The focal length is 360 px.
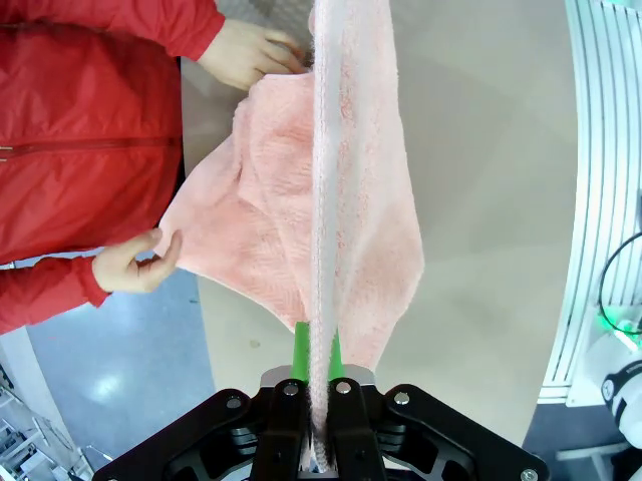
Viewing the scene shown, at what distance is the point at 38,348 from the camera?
2.370 metres

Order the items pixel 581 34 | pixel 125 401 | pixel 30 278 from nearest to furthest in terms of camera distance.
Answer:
pixel 30 278
pixel 581 34
pixel 125 401

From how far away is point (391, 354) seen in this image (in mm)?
548

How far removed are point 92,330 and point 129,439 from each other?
977 mm

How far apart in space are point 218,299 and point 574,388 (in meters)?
0.754

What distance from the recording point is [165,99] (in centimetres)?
50.0

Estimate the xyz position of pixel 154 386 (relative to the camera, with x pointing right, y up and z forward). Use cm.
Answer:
(-102.6, -87.0, 198.6)

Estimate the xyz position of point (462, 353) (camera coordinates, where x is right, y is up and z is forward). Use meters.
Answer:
(0.220, -0.166, 0.517)

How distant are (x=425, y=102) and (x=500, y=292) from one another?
0.285 meters

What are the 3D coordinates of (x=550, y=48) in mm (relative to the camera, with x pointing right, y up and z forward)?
(313, 269, 373)

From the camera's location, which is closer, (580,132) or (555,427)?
(580,132)

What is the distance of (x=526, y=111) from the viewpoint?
408 mm

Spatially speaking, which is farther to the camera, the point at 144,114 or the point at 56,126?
the point at 144,114

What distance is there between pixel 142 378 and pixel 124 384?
23.4 cm

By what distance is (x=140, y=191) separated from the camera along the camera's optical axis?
50.4 cm

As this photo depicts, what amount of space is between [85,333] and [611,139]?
2.759 meters

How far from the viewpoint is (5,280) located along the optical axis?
0.372 metres

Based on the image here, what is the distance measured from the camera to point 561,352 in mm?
607

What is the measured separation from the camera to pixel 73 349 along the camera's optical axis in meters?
2.177

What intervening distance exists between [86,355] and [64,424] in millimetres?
1395

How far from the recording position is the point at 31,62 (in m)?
0.270

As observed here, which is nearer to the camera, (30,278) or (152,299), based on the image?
(30,278)

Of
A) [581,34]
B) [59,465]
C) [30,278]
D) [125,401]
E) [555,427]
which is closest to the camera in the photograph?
[30,278]
